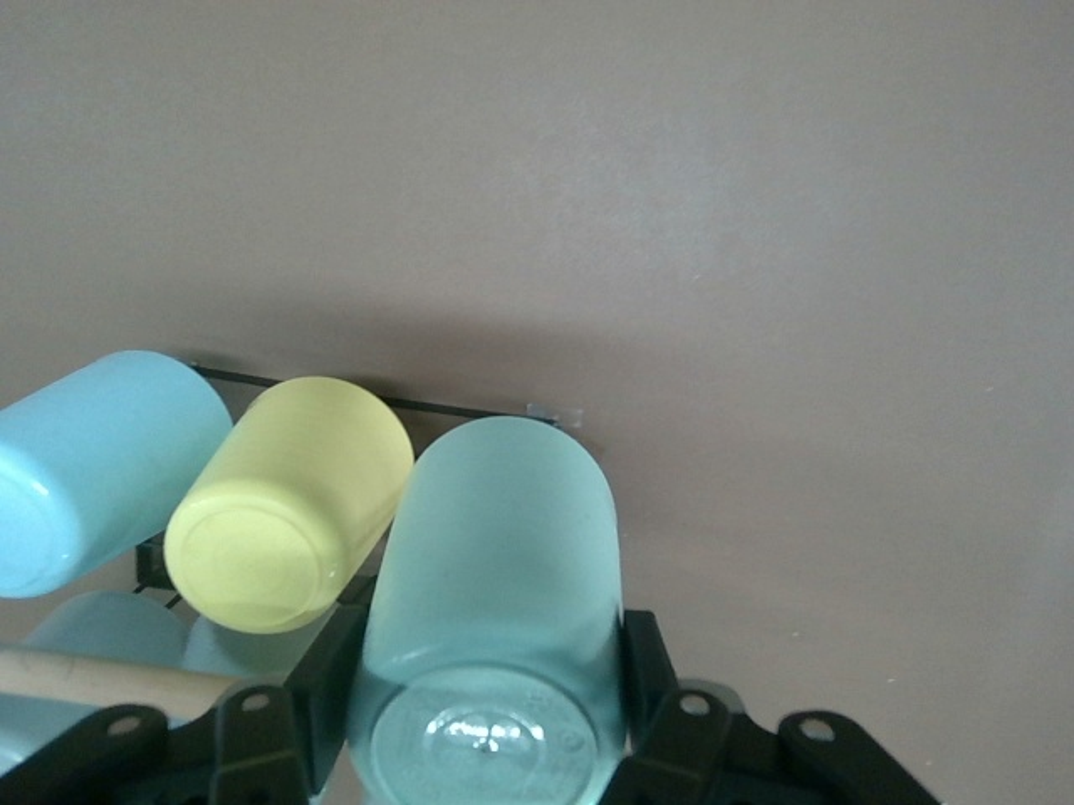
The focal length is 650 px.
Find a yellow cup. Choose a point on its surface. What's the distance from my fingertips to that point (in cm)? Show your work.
Where the fingertips would meet: at (498, 641), depth ≈ 16.4 cm
Yellow cup: at (286, 522), depth ≈ 20.1 cm
Ahead = object depth − fingertip depth = 20.1 − 16.4 = 3.7 cm
Right of the fingertips ≈ -6.9 cm
Down from the fingertips ≈ -2.3 cm
Distance = √(ahead² + right² + down²) = √(3.7² + (-6.9)² + (-2.3)²) = 8.2 cm
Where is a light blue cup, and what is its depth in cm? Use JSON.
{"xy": [94, 462], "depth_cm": 21.6}
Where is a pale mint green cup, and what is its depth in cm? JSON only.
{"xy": [487, 572], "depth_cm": 13.5}
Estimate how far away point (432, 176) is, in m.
0.33
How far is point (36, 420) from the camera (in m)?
0.21
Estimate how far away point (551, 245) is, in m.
0.34
